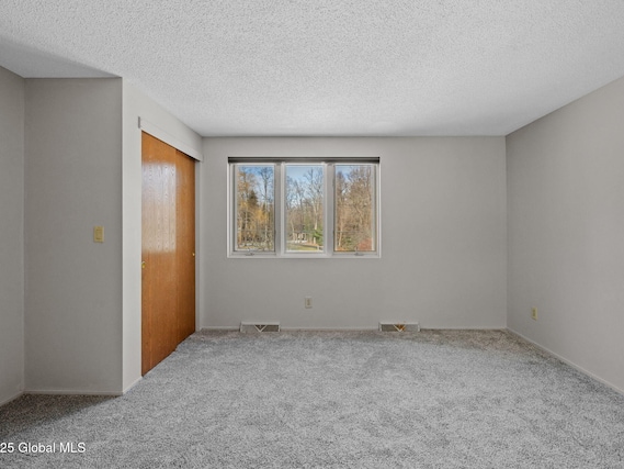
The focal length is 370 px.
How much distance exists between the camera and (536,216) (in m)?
3.93

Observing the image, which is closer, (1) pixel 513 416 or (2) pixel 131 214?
(1) pixel 513 416

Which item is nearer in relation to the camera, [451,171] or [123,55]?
[123,55]

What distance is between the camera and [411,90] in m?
3.06

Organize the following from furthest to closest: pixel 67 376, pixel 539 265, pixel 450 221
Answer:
pixel 450 221 > pixel 539 265 > pixel 67 376

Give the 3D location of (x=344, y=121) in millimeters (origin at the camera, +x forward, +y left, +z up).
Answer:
(3961, -356, 1207)

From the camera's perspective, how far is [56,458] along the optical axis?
6.82ft

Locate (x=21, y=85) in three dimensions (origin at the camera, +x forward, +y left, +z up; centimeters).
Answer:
(291, 221, 114)

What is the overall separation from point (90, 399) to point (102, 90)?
232 cm

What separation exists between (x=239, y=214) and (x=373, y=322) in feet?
7.21

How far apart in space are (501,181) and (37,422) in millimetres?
5029

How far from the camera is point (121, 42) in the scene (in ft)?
7.70

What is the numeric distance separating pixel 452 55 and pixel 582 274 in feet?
7.43

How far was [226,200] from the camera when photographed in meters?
4.71

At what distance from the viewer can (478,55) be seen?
7.95 ft

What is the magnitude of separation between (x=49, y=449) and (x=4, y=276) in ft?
4.30

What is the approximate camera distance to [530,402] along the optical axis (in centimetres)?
262

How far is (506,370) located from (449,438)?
138cm

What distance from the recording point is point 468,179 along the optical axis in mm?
4609

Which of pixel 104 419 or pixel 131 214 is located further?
pixel 131 214

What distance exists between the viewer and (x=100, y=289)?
2.90m

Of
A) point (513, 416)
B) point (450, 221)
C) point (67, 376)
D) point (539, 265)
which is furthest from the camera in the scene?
point (450, 221)

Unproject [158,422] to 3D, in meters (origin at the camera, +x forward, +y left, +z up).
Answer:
(2.44, 0.99, -1.21)
